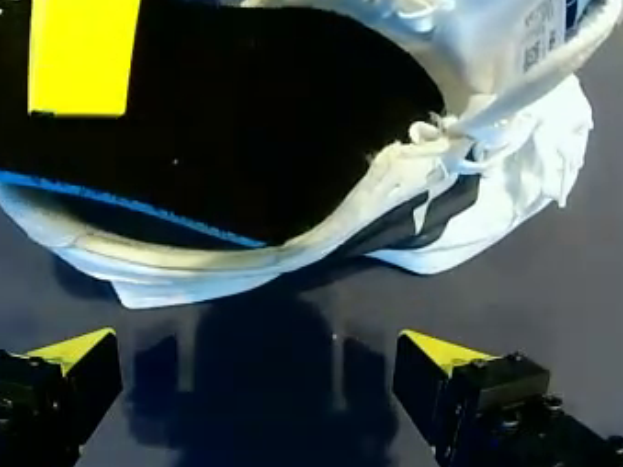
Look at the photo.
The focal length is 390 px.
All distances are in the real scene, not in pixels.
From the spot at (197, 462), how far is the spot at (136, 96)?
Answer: 0.184 meters
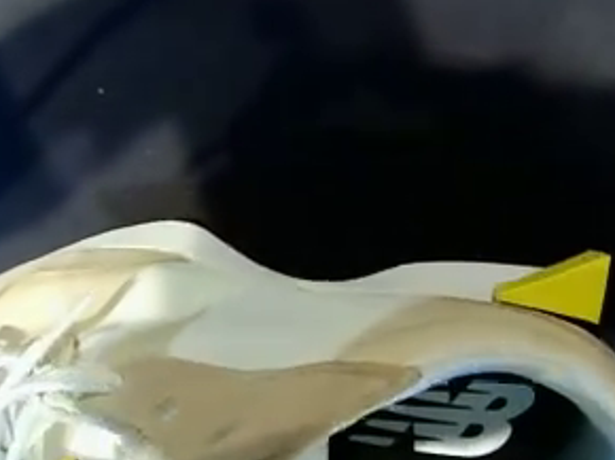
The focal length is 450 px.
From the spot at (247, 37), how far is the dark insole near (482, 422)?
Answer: 0.164 meters
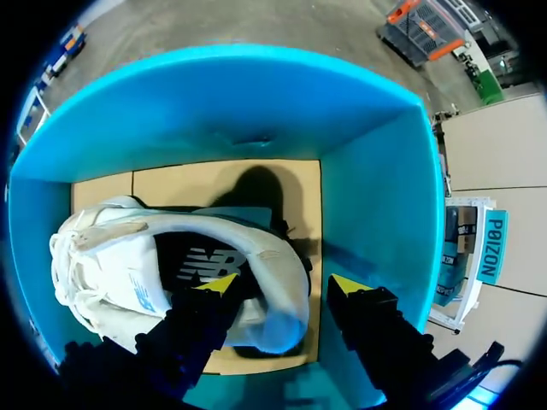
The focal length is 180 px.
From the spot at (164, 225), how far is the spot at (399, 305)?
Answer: 0.142 meters
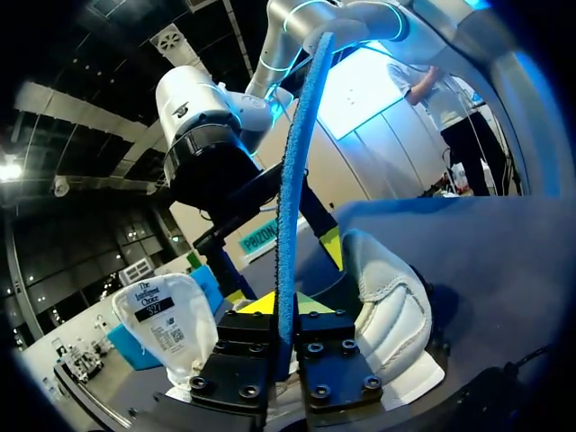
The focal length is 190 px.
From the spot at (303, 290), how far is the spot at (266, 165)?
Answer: 1.933 meters
